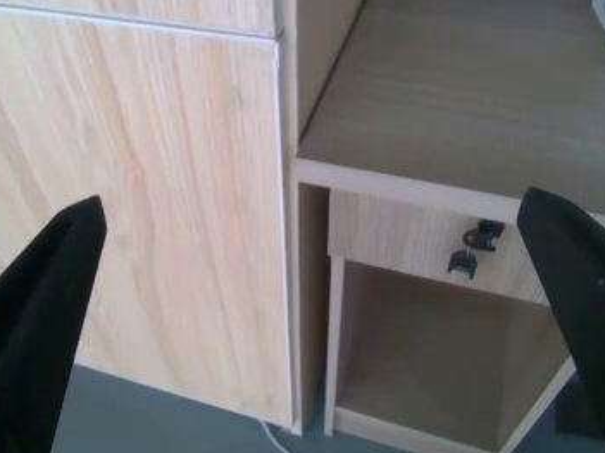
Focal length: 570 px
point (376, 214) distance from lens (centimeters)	51.3
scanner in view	no
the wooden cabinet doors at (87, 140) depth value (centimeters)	52.2
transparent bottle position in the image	no transparent bottle in view
